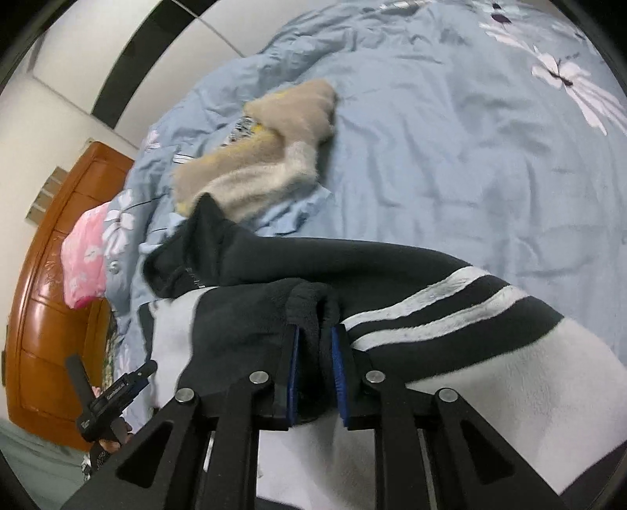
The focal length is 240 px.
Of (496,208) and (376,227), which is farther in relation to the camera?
(376,227)

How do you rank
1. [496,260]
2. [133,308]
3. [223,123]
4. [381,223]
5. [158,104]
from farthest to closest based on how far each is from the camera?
[158,104] → [223,123] → [133,308] → [381,223] → [496,260]

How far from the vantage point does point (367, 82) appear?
249 mm

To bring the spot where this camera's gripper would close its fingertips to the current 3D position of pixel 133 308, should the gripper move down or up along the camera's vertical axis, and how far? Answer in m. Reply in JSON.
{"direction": "down", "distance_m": 0.048}

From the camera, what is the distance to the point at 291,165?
0.209m

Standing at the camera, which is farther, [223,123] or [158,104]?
[158,104]

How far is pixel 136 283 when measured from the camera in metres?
0.414

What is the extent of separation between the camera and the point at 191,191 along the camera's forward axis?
0.223 metres

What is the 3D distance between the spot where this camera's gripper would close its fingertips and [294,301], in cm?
2.4

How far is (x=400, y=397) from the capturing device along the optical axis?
0.065 meters

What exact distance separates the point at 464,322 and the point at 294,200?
0.190 m

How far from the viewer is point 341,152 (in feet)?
0.755

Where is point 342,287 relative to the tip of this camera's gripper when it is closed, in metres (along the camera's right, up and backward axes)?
(0.015, 0.026, -0.003)

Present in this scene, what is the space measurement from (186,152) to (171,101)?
1.094 m

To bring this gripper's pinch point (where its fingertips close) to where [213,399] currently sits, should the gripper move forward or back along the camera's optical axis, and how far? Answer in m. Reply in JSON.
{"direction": "back", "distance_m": 0.061}

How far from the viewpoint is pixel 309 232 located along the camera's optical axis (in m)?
0.218

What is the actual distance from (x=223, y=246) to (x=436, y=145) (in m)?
0.197

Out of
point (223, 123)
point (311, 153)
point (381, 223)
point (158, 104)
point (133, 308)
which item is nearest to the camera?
point (381, 223)

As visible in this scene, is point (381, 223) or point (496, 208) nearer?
point (496, 208)

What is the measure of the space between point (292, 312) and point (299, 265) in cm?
3.2

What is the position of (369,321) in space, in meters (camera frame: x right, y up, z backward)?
(0.027, -0.025, -0.112)

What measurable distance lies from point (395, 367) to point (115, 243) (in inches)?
25.78

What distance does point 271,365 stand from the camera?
0.088m

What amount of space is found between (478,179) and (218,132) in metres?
0.561

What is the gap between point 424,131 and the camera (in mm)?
177

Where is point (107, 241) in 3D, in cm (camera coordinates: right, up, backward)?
(-53.3, 7.2, -45.4)

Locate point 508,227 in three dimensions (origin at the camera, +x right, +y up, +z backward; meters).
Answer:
(0.118, 0.025, -0.108)
